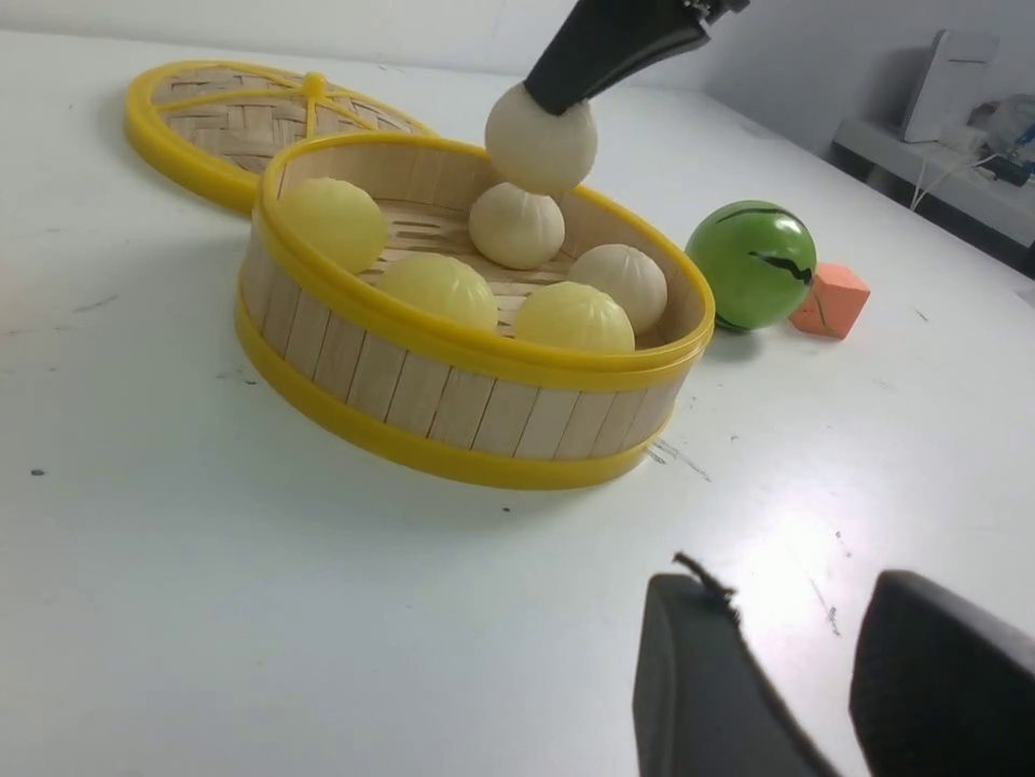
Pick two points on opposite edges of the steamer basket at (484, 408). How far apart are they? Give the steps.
Physical size ≈ 19.8 cm
Edge pixels: (251, 233), (675, 396)
Size in pixels = √((675 − 251)² + (396 − 233)²) = 454 px
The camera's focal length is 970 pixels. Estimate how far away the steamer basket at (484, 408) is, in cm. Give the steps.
Distance from the camera = focal length × physical size ÷ size in pixels = 970 × 19.8 ÷ 454 = 42.3 cm
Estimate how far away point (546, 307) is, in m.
0.427
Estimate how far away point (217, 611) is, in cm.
31.2
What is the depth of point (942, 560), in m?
0.452
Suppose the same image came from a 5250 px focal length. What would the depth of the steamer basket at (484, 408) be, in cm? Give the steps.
Distance from the camera = focal length × physical size ÷ size in pixels = 5250 × 19.8 ÷ 454 = 229.0 cm
